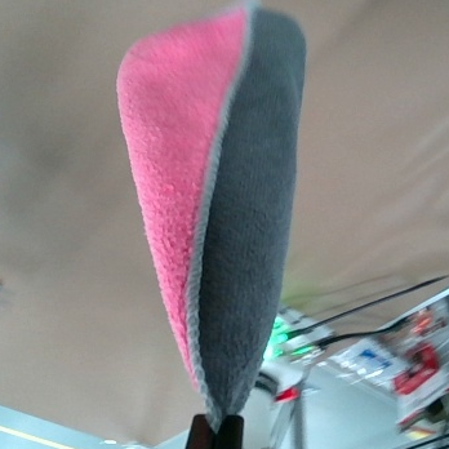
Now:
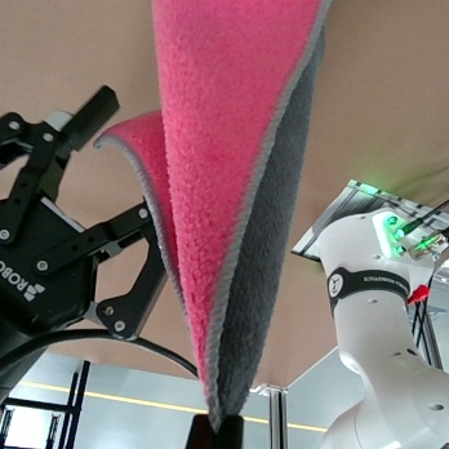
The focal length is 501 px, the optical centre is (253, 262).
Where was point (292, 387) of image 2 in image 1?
[162, 448]
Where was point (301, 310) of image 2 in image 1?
[183, 381]
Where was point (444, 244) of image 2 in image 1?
[318, 353]
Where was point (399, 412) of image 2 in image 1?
out of view
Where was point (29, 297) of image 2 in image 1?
moved
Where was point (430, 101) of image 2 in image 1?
[324, 241]
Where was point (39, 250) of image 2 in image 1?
moved
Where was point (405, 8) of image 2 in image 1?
[316, 172]
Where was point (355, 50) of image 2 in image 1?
hidden
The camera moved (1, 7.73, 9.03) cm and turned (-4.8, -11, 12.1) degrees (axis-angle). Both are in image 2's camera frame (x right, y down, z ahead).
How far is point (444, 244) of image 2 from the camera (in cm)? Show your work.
Match in image 1: (318, 353)
Lens distortion: small
Corrected for the turn = (318, 353) rotated by (4.8, 11, -12.1) degrees = (432, 287)
Shift in y = 287 - 244 = 43 px
Pixels from centre = 287 - 262 = 25 px
Depth = (focal length * move down - pixels from centre * move ahead) / shift = (501 * 7.73 - 25 * 9.03) / 43 = (3872.73 - 225.75) / 43 = 3646.98 / 43 = 84.8 cm
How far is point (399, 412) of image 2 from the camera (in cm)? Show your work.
Match in image 1: out of view, so can't triangulate
Estimated depth ~ 60.0 cm
